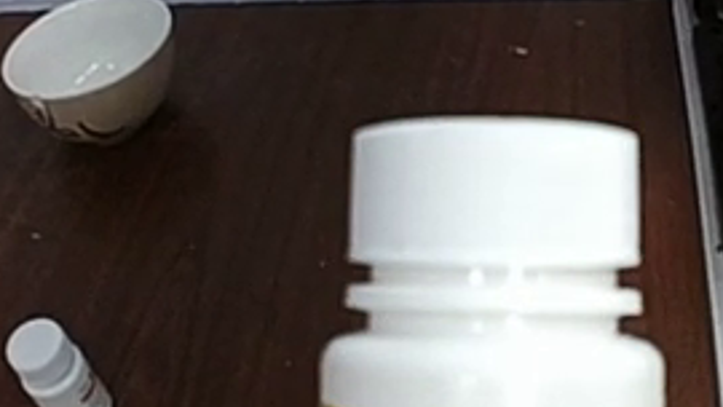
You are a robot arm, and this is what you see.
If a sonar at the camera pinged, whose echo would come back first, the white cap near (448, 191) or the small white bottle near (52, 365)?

the white cap

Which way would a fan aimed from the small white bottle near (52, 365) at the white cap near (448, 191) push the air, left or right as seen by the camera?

right

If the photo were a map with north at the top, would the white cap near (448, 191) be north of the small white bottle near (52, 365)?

yes

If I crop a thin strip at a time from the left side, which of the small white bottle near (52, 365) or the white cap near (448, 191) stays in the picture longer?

the white cap

